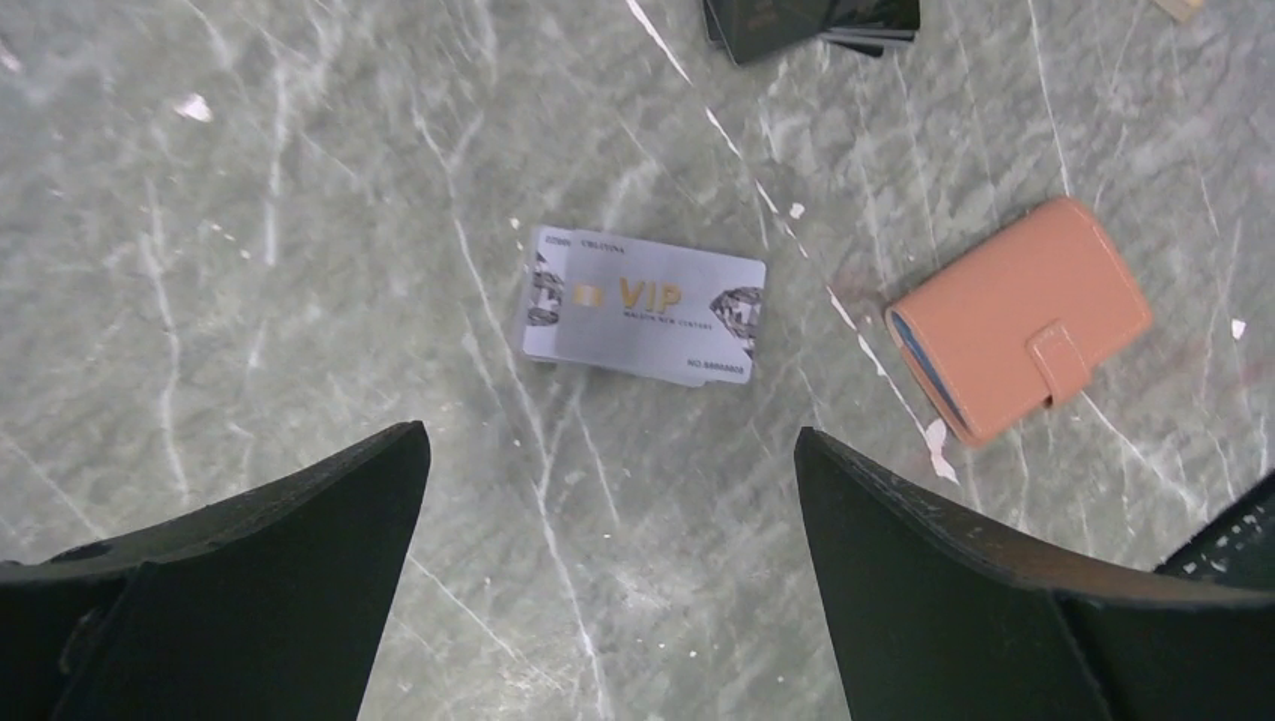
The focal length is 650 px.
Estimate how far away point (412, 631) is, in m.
0.279
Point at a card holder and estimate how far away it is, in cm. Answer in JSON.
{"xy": [1029, 311], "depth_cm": 29.3}
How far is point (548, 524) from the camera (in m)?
0.286
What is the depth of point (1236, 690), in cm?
4.4
